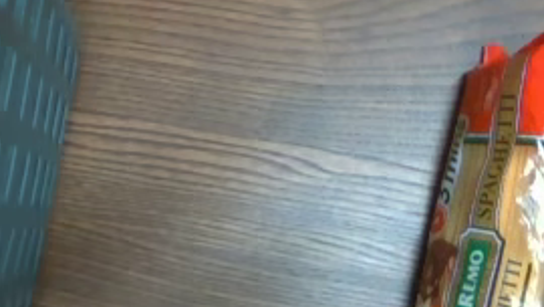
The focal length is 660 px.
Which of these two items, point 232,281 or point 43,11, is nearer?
point 43,11

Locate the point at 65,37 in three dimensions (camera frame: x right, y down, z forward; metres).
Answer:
(-0.118, -0.066, 0.363)

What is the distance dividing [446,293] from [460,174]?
68 mm

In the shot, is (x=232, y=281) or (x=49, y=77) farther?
(x=232, y=281)

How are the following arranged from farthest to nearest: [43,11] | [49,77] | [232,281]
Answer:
1. [232,281]
2. [49,77]
3. [43,11]

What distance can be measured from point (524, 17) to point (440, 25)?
53 mm

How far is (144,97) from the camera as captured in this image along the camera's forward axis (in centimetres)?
41.8

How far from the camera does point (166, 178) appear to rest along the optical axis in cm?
41.2

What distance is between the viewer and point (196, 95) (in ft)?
1.376

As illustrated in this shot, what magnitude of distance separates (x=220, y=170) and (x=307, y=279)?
86 mm

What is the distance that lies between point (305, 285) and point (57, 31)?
0.209 metres

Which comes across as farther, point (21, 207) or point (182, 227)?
point (182, 227)

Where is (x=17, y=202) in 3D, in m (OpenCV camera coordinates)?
(-0.125, 0.024, 0.307)

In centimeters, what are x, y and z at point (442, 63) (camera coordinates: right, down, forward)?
(10.5, -5.6, 42.6)

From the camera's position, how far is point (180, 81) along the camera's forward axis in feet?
1.379

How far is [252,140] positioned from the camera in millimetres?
417

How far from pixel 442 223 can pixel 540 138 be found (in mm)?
76

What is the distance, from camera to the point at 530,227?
1.152 feet

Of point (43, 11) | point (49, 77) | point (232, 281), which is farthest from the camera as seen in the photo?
point (232, 281)

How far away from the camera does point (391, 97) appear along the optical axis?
16.62 inches

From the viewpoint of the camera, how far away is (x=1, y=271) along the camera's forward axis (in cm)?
29.7

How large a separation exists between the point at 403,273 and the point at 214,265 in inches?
4.53

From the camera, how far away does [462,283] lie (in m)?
0.368
